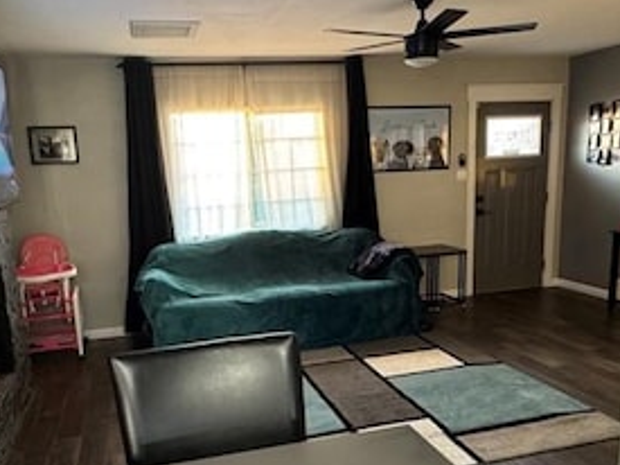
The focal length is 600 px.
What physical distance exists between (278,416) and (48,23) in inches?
133

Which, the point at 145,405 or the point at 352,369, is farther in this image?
the point at 352,369

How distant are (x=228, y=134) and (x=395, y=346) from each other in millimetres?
2334

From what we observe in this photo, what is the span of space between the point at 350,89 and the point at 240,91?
3.30ft

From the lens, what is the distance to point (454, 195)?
20.1 feet

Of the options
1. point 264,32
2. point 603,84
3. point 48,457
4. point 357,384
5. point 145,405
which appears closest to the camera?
point 145,405

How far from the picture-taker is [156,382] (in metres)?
1.34

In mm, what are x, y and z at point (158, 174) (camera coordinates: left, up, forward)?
(1277, 448, 5000)

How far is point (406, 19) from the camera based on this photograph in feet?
13.9

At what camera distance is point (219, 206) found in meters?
5.31

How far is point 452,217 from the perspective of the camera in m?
6.14

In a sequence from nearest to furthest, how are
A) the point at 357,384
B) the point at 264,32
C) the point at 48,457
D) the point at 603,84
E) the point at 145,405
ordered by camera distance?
the point at 145,405 < the point at 48,457 < the point at 357,384 < the point at 264,32 < the point at 603,84

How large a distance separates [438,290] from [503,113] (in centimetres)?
187

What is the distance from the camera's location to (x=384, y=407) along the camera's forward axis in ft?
11.0

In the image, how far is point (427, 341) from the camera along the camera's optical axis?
4.58m

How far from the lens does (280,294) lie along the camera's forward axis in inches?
173

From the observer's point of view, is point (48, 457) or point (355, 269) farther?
point (355, 269)

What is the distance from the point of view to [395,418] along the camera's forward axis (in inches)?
126

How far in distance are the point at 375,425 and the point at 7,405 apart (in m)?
2.02

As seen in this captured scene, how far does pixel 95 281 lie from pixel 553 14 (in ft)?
13.3

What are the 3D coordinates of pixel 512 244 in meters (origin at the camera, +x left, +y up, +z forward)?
(-2.10, -0.18, 6.38)

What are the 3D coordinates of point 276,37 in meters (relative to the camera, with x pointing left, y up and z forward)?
(0.27, 1.39, 4.56)

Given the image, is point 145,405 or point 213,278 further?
point 213,278
